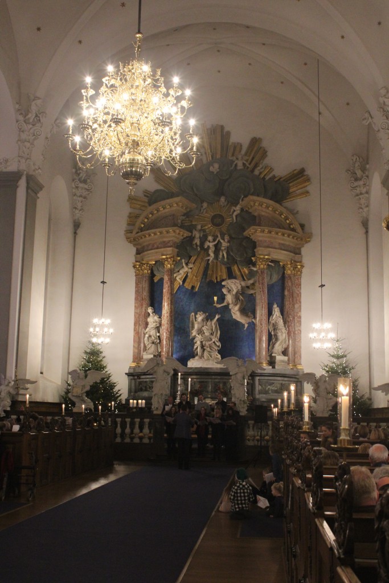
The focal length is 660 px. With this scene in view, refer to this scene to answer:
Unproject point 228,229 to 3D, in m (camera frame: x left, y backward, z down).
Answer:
(-1.00, -19.62, -1.86)

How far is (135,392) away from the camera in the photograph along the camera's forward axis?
1862 centimetres

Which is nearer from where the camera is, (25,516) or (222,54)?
(25,516)

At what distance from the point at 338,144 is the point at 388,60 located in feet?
17.9

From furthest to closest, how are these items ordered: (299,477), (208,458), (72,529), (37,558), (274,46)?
(274,46) > (208,458) > (72,529) > (37,558) > (299,477)

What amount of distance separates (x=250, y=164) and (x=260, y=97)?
2.12 metres

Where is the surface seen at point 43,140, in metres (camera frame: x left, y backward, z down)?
(3.71, -16.14, -3.70)

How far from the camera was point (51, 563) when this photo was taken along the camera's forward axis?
5.09 meters

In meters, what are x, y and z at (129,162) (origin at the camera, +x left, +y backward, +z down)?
(1.05, -10.58, -2.07)

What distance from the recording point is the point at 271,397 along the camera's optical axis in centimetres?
1792

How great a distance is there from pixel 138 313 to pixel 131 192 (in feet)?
28.4

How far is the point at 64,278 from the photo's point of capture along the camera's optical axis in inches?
784

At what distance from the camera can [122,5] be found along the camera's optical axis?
51.0ft

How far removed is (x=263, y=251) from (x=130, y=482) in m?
10.1

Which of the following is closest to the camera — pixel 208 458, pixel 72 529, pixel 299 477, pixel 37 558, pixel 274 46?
pixel 299 477

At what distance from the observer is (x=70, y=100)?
18.4 metres

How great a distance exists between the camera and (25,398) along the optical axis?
15.0m

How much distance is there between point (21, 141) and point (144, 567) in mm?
12516

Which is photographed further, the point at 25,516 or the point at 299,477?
the point at 25,516

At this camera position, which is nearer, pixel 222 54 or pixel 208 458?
pixel 208 458

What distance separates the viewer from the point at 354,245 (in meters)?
19.2

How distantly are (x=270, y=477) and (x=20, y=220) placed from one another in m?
9.69

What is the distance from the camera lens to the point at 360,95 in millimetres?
15438
